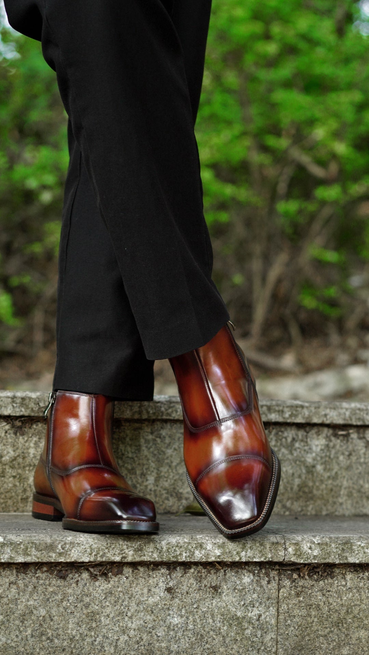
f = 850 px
- To grasp the patina leather boot at pixel (226, 438), what opening width is needed?
- Somewhere near 113 millimeters.
- depth from camera for the patina leather boot at pixel (226, 438)
- Maybe 1175 millimeters.
- I want to know how far the leather sole at pixel (108, 526) is from the camera.
- Looks like 1142 millimeters.
